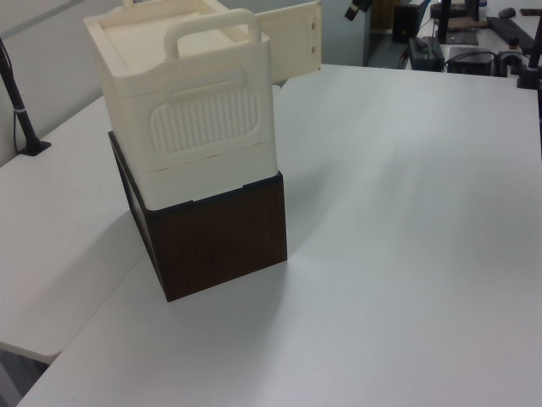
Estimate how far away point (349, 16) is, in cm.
114.8
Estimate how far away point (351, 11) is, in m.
1.14
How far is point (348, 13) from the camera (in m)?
1.14
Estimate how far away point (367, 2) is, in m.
1.21
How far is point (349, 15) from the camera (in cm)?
114.6
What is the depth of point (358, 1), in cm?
110.6
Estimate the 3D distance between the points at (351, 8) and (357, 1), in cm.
3.2
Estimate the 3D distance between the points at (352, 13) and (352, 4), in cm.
2.0
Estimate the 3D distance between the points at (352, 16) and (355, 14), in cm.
0.7
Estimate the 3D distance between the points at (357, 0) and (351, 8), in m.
0.03
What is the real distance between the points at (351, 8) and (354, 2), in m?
0.03
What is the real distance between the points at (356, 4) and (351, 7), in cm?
2.5
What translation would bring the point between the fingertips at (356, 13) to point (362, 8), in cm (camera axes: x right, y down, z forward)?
2.1, -2.3, 3.0
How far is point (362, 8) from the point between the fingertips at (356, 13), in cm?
4.3
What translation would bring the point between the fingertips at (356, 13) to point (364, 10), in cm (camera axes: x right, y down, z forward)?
2.5, -1.9, 3.0
